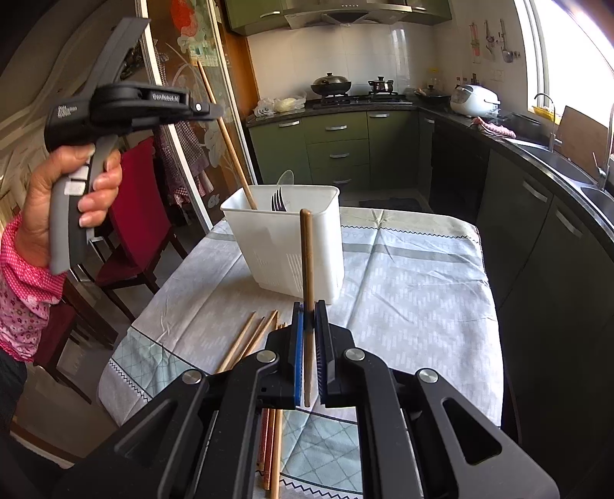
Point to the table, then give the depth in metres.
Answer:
[415,292], 0.322 metres

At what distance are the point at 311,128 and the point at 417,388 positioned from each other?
5.768 feet

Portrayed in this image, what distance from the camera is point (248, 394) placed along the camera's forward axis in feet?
0.203

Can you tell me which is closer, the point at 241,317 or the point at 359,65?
the point at 241,317

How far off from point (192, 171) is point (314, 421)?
1.238 meters

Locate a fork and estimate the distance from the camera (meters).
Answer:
(279, 200), 0.282 meters

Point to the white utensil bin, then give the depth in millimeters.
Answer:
[286,246], 280 millimeters

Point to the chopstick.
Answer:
(226, 134)

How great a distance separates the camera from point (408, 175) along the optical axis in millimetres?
1716

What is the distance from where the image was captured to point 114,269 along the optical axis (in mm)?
1000

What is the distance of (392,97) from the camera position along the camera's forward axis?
150.2 cm

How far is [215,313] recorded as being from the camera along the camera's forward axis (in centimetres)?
36.1

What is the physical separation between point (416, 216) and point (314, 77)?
192.8 centimetres

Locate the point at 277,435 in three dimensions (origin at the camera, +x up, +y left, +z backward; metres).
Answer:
(-0.202, 0.031, -0.205)

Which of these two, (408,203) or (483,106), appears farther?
(408,203)

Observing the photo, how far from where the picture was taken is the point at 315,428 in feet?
0.685

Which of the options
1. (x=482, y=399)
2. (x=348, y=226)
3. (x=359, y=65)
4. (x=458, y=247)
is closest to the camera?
(x=482, y=399)

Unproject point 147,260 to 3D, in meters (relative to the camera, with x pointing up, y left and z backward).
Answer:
(-0.038, 0.825, -1.047)

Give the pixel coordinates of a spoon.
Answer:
(286,179)

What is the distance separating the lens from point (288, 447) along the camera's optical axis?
0.194m

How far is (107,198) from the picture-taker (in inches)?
5.73

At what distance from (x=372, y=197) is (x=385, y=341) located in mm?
1777

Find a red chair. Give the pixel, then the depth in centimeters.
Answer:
(134,215), 92.3 centimeters
